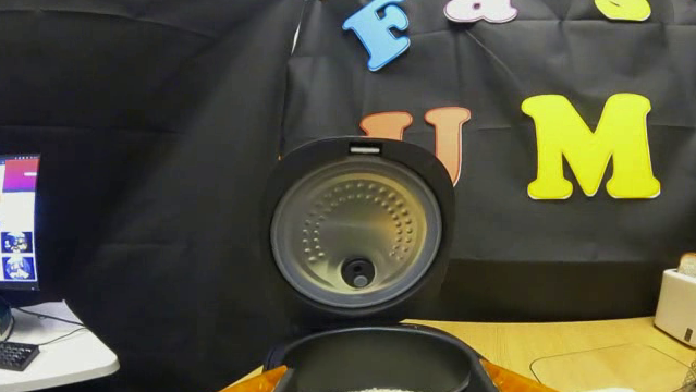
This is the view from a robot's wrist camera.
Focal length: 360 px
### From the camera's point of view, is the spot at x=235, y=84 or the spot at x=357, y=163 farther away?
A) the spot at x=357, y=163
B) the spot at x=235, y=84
B)

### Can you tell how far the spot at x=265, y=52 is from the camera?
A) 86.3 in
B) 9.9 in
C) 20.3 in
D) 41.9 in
D)

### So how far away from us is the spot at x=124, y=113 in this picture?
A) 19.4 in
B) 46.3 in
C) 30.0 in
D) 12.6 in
C)

